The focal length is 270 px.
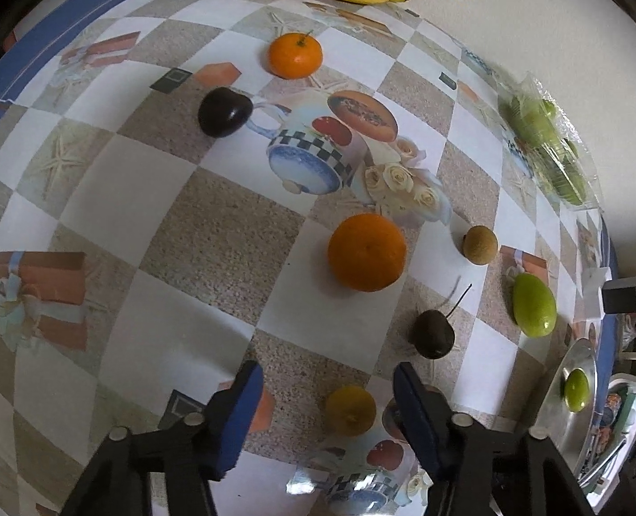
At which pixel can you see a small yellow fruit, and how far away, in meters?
[349,410], 0.111 meters

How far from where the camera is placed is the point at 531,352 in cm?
18.3

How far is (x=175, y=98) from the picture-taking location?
0.135m

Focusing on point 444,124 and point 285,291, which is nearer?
point 285,291

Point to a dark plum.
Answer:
(224, 112)

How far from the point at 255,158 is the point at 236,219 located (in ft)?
0.122

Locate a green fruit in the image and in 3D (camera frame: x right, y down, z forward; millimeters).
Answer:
(534, 305), at (161, 29, 155)

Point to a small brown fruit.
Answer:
[480,245]

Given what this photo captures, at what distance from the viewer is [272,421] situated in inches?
4.58

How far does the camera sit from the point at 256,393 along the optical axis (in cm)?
9.7

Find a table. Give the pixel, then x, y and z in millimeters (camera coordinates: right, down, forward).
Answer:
[214,229], at (-51, -15, 129)

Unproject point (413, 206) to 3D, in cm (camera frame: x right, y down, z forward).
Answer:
(6.1, -3.4, 16.6)

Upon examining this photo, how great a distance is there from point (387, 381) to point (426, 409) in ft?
0.206

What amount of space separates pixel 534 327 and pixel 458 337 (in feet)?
0.234

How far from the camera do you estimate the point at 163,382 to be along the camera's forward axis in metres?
0.105

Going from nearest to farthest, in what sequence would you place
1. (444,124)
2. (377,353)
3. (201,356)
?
(201,356), (377,353), (444,124)

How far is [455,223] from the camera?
0.175 metres

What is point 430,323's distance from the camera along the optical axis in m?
0.135

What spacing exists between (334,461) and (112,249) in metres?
0.164

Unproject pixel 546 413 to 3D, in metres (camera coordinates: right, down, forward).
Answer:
(0.252, 0.160, 0.182)

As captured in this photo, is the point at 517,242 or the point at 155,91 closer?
the point at 155,91

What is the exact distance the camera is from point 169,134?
0.131m

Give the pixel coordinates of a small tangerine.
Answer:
[295,54]
